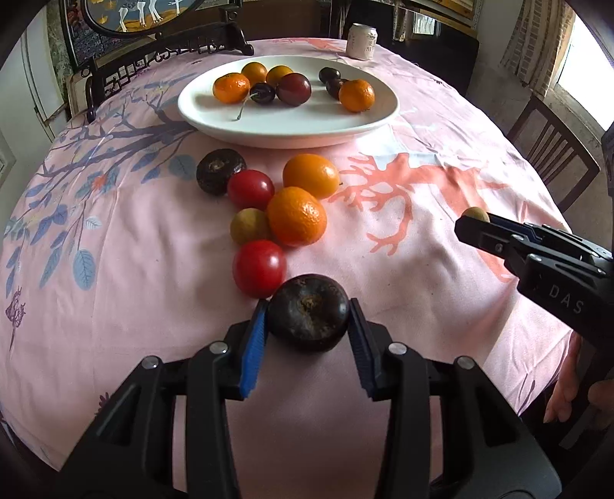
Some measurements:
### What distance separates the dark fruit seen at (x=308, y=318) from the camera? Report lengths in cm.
10.4

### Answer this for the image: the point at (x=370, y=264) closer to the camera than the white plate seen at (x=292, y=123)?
Yes.

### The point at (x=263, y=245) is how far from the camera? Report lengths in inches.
4.8

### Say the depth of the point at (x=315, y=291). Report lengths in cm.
10.9

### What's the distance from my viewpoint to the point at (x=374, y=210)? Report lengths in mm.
174

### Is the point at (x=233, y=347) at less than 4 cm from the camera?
No.

